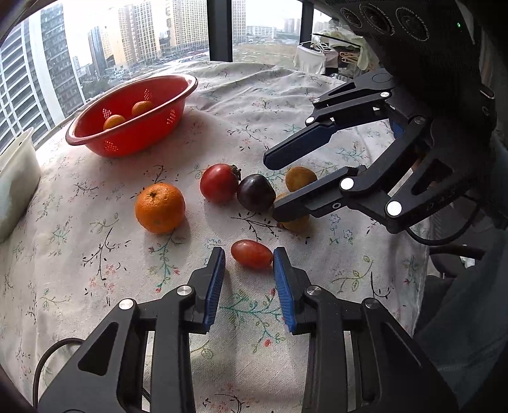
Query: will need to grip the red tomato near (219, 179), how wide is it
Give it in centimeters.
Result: 3.3
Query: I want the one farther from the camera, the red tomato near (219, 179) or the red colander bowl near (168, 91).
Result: red colander bowl
